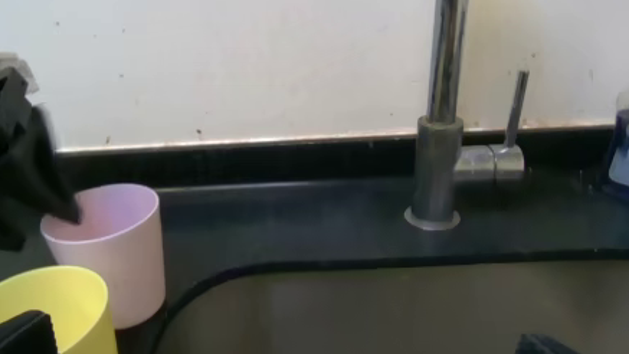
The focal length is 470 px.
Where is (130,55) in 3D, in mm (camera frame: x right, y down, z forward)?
(-194, -128, 484)

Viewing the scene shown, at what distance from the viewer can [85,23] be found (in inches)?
18.46

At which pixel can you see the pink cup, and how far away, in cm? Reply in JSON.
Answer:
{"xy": [114, 258], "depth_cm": 29.4}

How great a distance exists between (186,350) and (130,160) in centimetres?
26.7

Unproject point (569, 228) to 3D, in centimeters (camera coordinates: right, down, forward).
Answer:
(19.6, 4.0, 37.4)

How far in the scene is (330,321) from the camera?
307mm

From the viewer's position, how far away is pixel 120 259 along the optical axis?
297 millimetres

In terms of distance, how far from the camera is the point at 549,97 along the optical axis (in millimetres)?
514

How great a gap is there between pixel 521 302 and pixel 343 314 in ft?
0.38

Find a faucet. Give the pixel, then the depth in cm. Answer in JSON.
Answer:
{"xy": [446, 79], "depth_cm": 36.9}

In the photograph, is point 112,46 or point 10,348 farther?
point 112,46

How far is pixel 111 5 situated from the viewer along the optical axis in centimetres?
46.3

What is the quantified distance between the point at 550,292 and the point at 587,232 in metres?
0.08

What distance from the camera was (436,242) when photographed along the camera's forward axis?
0.36m

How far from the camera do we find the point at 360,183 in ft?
1.47

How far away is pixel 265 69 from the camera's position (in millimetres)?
495

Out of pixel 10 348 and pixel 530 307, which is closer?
pixel 10 348

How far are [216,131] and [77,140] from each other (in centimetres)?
16.0

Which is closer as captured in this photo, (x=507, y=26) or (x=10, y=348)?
(x=10, y=348)
